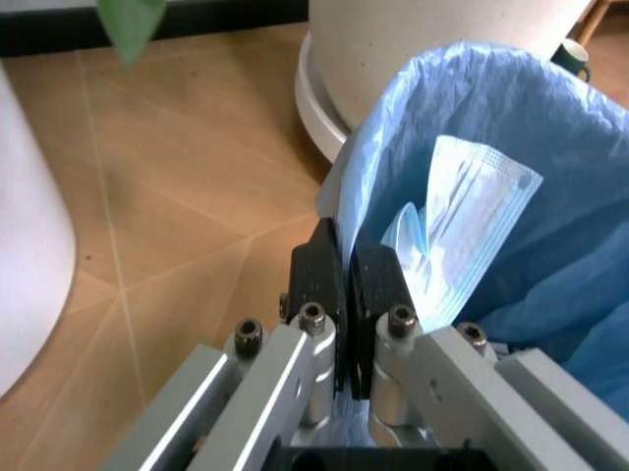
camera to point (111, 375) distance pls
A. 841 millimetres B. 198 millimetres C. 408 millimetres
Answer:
C
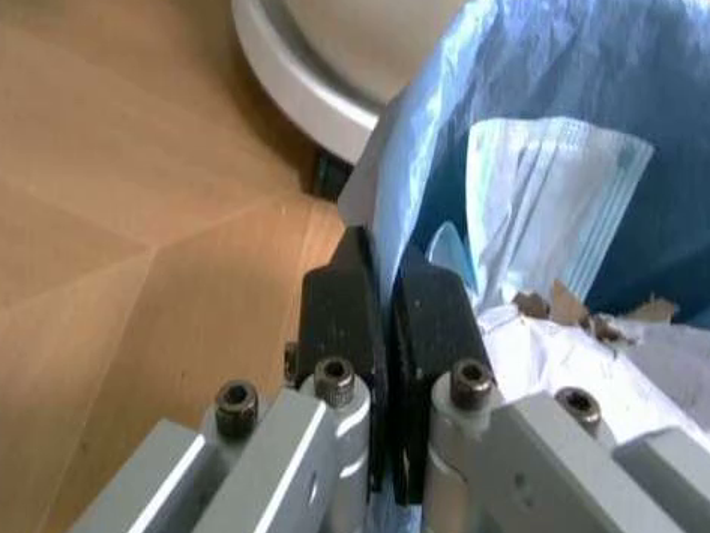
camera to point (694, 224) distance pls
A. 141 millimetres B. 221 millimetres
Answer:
B
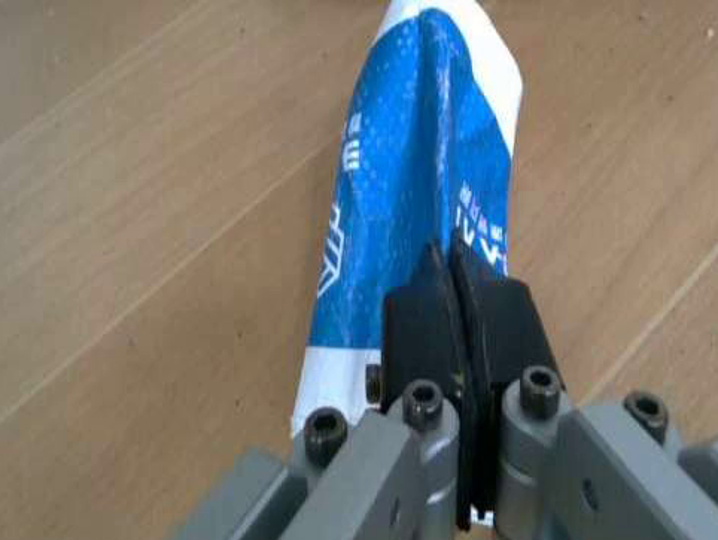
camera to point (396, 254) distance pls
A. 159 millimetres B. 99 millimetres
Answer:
A
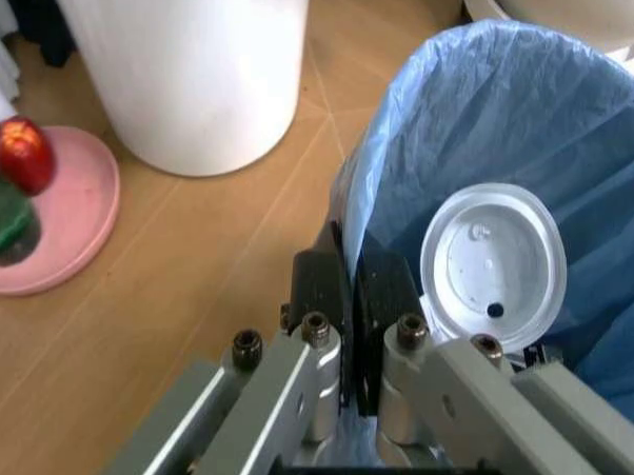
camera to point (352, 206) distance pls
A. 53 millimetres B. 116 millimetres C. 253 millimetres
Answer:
B
